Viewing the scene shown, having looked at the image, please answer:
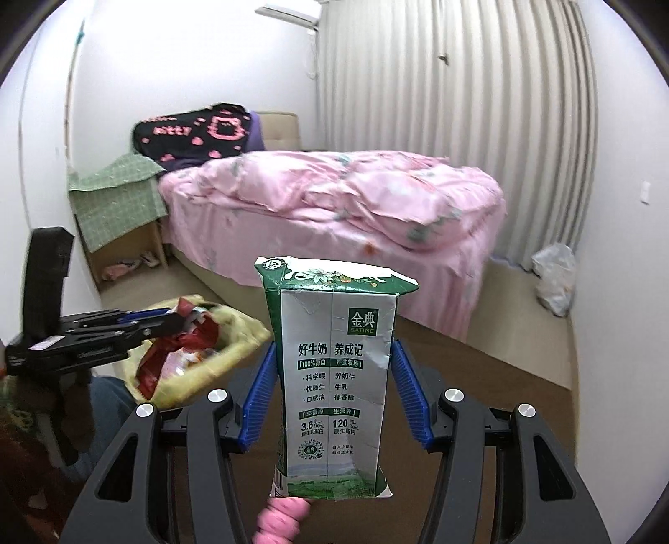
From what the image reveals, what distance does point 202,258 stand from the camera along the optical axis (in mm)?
1178

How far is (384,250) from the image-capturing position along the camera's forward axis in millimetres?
520

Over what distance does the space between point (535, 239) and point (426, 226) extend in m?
1.893

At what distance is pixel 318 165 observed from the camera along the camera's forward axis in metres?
0.779

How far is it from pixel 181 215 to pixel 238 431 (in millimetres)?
1481

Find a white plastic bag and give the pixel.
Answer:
[554,276]

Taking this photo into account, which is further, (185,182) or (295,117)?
(295,117)

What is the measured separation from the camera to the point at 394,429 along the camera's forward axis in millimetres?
266

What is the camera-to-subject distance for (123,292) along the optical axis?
1307 millimetres

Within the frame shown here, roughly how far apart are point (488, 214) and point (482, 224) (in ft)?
0.517

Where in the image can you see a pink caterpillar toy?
(280, 515)

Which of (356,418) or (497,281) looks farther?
(497,281)

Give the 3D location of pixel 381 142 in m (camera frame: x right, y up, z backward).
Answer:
(0.437, 1.321, -2.185)

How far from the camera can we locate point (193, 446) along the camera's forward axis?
5.2 centimetres

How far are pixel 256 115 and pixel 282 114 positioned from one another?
13.61 inches

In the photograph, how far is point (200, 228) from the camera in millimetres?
1082

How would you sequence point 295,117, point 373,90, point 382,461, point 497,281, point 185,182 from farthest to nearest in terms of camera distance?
1. point 295,117
2. point 373,90
3. point 497,281
4. point 185,182
5. point 382,461

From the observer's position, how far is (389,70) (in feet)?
5.771

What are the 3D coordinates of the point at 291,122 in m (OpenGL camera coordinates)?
(-0.443, 1.601, -2.228)
